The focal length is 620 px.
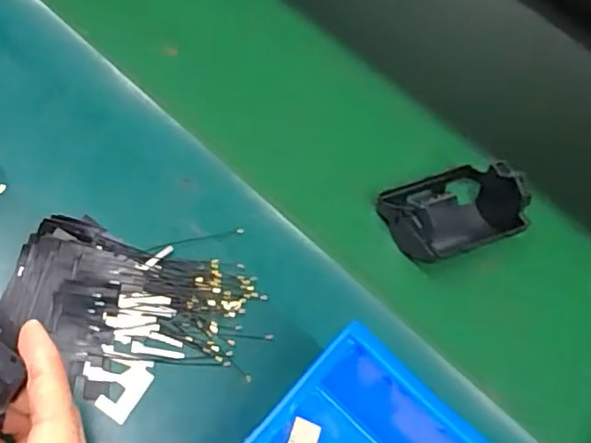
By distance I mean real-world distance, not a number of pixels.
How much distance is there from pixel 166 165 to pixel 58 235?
8.4 centimetres

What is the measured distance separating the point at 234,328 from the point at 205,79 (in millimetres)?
210

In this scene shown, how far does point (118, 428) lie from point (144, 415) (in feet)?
0.048

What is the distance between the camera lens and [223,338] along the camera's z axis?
13.24 inches

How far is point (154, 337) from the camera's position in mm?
325

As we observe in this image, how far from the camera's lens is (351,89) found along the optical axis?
45.8 centimetres

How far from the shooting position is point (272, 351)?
1.122 ft

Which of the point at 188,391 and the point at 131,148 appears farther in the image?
the point at 131,148

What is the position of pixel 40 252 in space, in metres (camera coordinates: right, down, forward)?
(-0.135, 0.017, 0.310)

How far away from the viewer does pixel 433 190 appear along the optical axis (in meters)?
0.424

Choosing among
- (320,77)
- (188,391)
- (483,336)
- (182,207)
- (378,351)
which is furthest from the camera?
(320,77)

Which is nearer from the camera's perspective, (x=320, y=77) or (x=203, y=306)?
(x=203, y=306)

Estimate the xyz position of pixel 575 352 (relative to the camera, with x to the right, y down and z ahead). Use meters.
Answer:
(0.153, 0.075, 0.409)

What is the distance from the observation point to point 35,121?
364 mm

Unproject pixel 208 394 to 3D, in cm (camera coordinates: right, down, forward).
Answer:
(-4.7, 9.0, 32.4)

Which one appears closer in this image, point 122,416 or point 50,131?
point 122,416

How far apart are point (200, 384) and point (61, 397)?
0.419 feet

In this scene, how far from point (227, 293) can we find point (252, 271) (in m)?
0.019

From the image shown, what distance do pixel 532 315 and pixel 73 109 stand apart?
305 millimetres

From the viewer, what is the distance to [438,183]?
0.424m

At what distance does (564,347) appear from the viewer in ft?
1.348

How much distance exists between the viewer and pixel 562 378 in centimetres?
40.4

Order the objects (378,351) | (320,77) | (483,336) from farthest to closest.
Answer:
(320,77), (483,336), (378,351)
